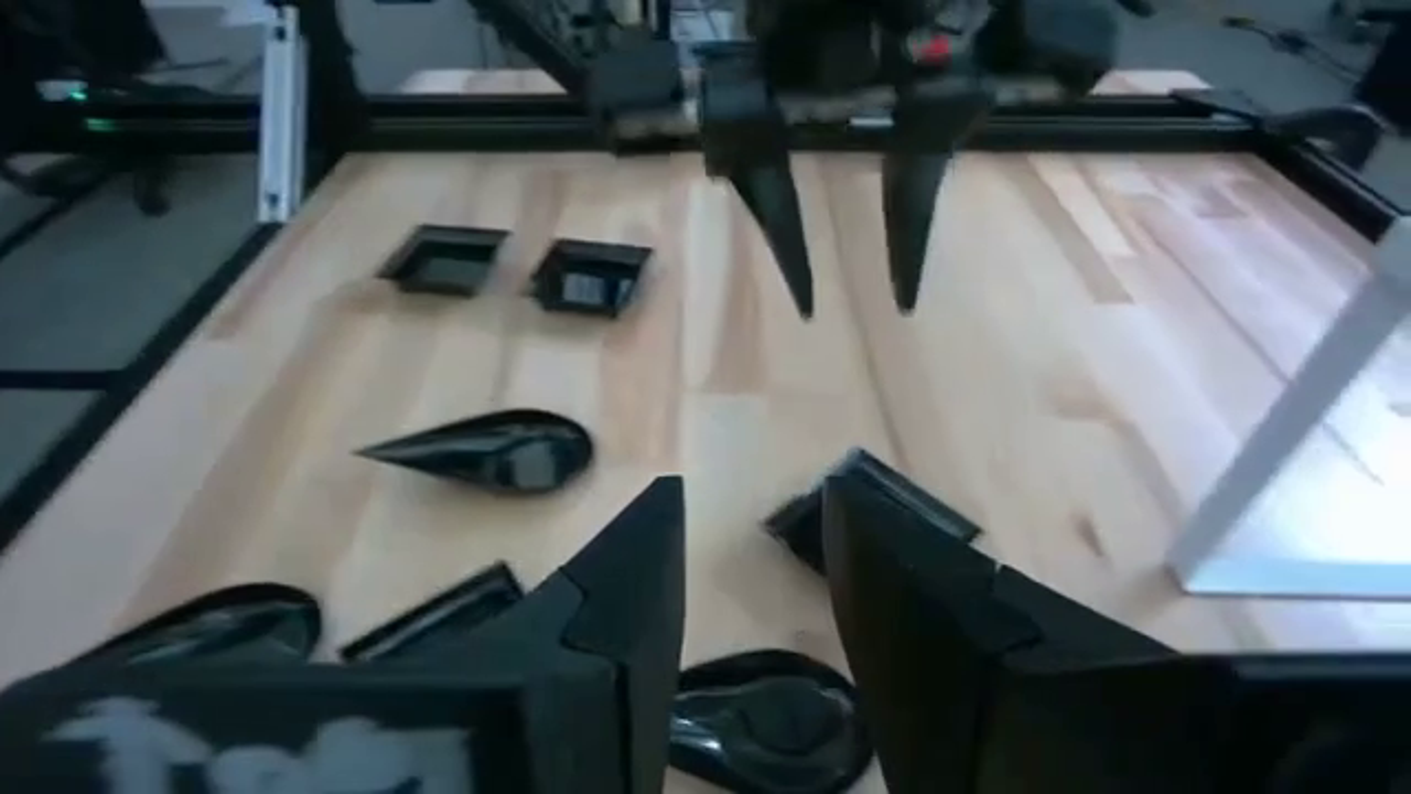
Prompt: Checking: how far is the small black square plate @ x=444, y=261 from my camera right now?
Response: 43.6cm

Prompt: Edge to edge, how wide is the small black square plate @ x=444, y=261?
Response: 6.0cm

